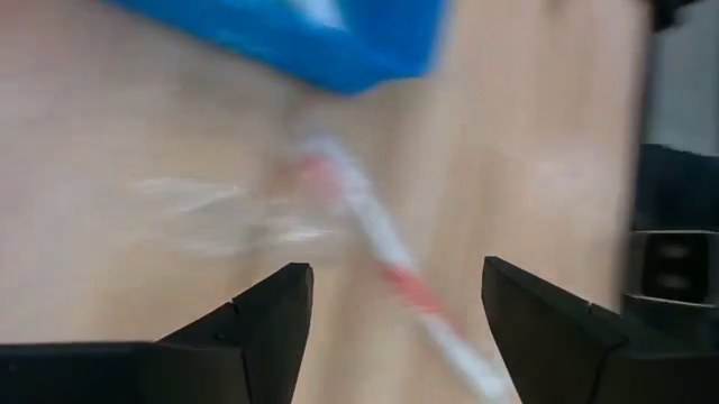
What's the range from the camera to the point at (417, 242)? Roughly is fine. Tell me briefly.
19 cm from the camera.
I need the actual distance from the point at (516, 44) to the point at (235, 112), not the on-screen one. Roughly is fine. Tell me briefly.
Somewhere around 17 cm.
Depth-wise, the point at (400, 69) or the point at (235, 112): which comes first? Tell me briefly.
That would be the point at (400, 69).
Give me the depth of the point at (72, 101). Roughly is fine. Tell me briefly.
That's 15 cm.
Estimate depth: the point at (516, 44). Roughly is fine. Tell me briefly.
That's 23 cm.
